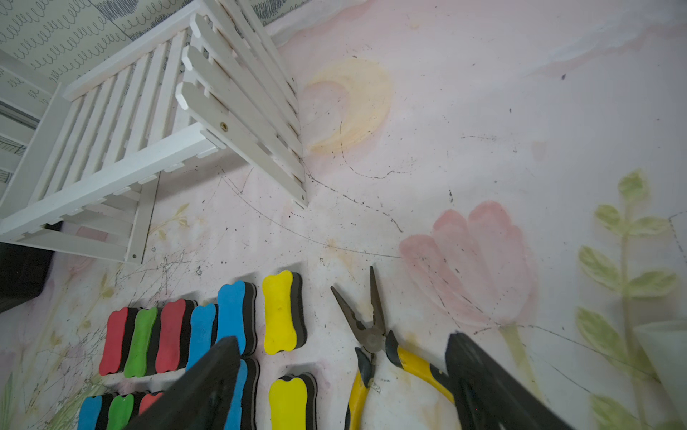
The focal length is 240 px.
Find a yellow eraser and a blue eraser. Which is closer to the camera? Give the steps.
Yellow eraser: pixel (284, 333), depth ≈ 22.9 cm
Blue eraser: pixel (237, 294), depth ≈ 26.6 cm
Comparison: 22.9 < 26.6
Answer: yellow eraser
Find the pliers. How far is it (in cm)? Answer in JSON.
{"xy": [373, 336], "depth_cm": 21.0}
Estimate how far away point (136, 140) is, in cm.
22.7
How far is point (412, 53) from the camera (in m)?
0.320
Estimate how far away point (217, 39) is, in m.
0.195
